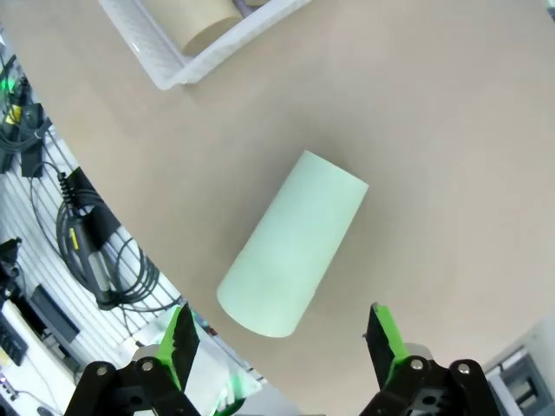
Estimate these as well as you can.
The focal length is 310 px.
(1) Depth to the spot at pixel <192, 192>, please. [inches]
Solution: The spot at pixel <192, 192> sits about 12.9in away.
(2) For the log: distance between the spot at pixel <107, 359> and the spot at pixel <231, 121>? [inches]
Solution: About 24.6in apart.
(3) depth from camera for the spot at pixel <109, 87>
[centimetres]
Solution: It's 30.4cm away.
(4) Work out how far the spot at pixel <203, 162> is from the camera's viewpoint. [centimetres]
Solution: Maybe 31.8cm.
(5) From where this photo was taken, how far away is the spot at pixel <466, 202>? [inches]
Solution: That's 11.8in.
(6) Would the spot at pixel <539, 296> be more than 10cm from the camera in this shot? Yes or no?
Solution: yes
